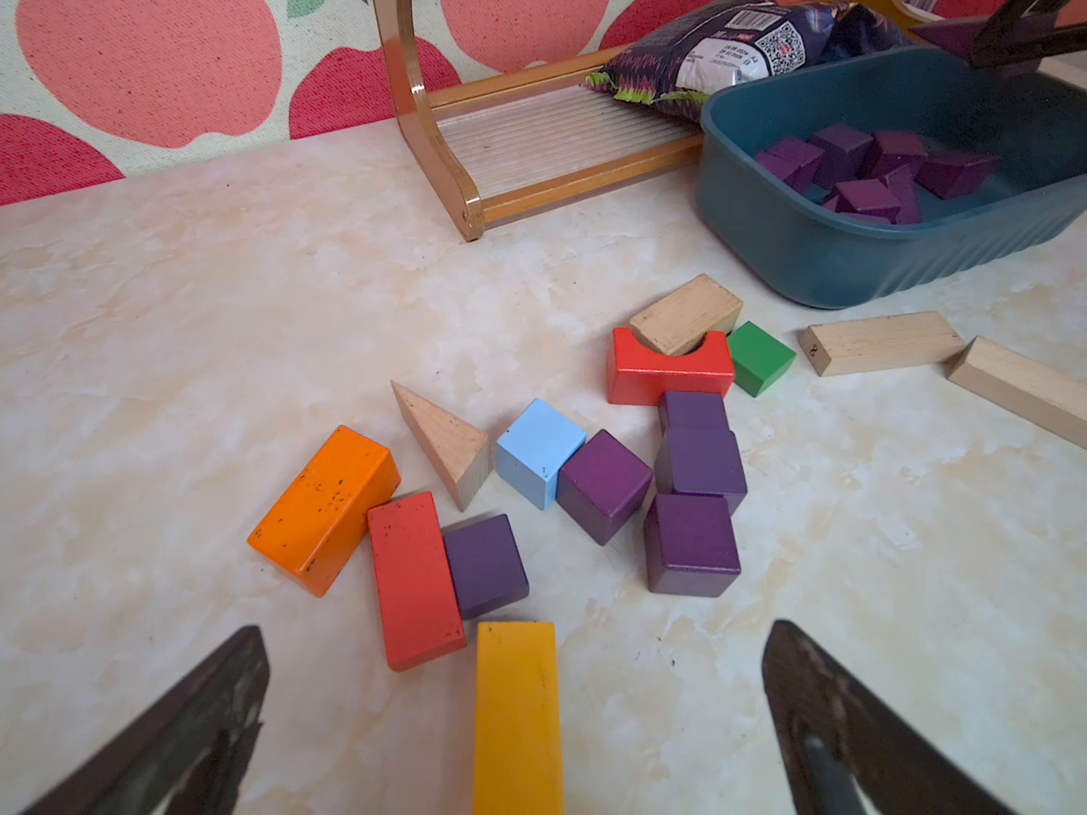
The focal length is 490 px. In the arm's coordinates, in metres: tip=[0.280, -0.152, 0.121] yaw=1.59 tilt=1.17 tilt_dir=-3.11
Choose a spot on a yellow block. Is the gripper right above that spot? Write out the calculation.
Yellow block: pixel (515, 712)
Spot straight below the gripper: (518, 716)
Offset right in the picture ≈ -0.001 m
Offset up in the picture ≈ 0.001 m
Picture right, in the arm's axes = (cos(yaw), sin(yaw)) = (cos(1.59), sin(1.59)) = (-0.019, 1.000)
Picture up, in the arm's axes = (-sin(yaw), cos(yaw)) = (-1.000, -0.019)
Move = offset right × picture right + offset up × picture up = -0.001 × (-0.019, 1.000) + 0.001 × (-1.000, -0.019) = (-0.001, -0.001) m
Goal = tip + move = (0.280, -0.152) + (-0.001, -0.001) = (0.279, -0.153) m
Length of the move = √((-0.001)² + (-0.001)²) = 0.001 m
Lined up (within 0.02 m)? 0.001 < 0.02, so yes
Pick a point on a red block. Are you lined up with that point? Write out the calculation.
Red block: pixel (412, 583)
Spot straight below the gripper: (518, 716)
Offset right in the picture ≈ -0.042 m
Offset up in the picture ≈ 0.042 m
Picture right, in the arm's axes = (cos(yaw), sin(yaw)) = (cos(1.59), sin(1.59)) = (-0.019, 1.000)
Picture up, in the arm's axes = (-sin(yaw), cos(yaw)) = (-1.000, -0.019)
Move = offset right × picture right + offset up × picture up = -0.042 × (-0.019, 1.000) + 0.042 × (-1.000, -0.019) = (-0.041, -0.043) m
Goal = tip + move = (0.280, -0.152) + (-0.041, -0.043) = (0.239, -0.195) m
Length of the move = √((-0.041)² + (-0.043)²) = 0.059 m
Lined up (within 0.02 m)? 0.059 ≥ 0.02, so no
